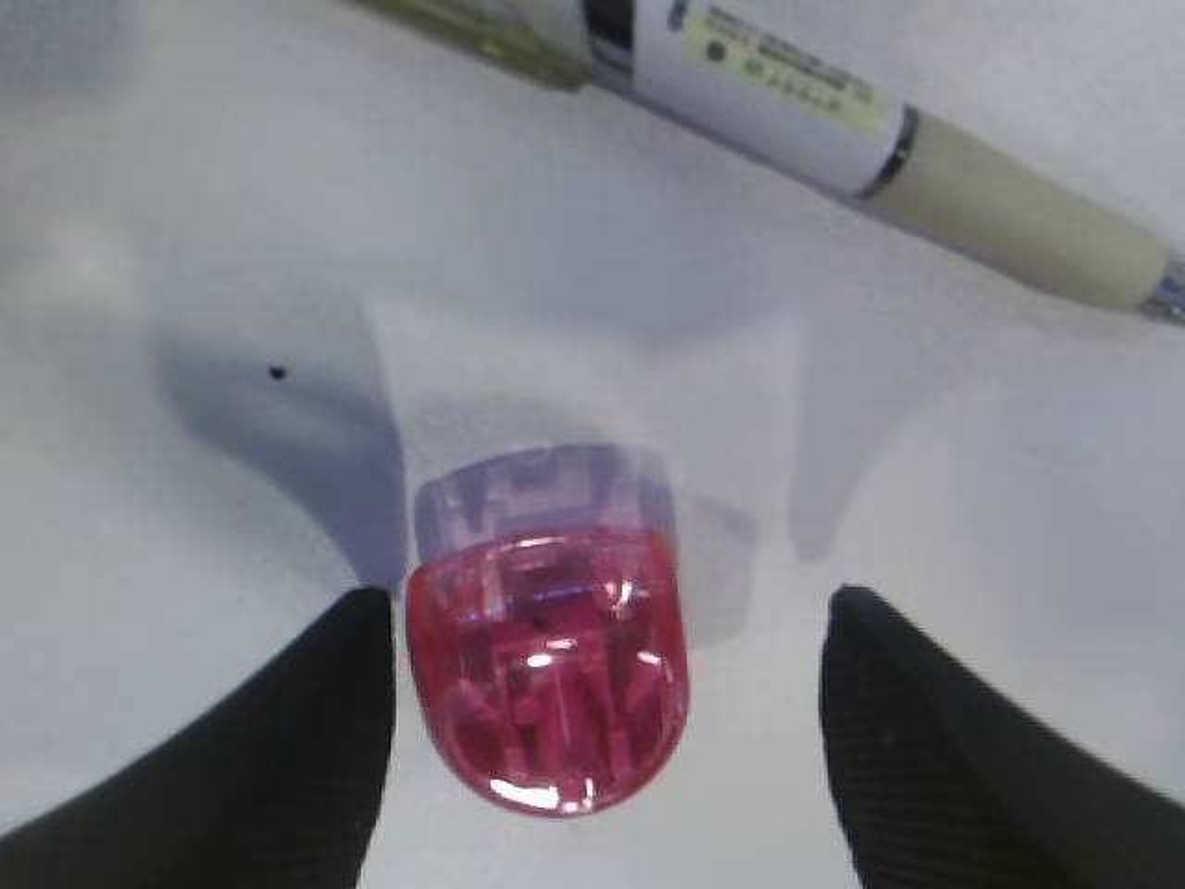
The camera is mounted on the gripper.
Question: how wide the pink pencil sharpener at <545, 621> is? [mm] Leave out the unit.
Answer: 36

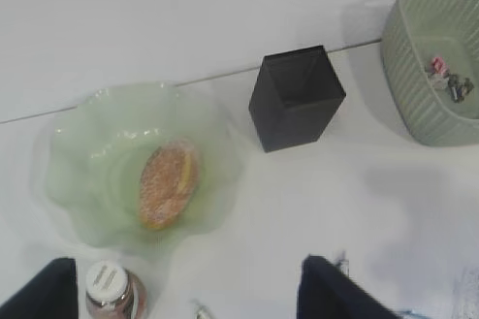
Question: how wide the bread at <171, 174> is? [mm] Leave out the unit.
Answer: 59

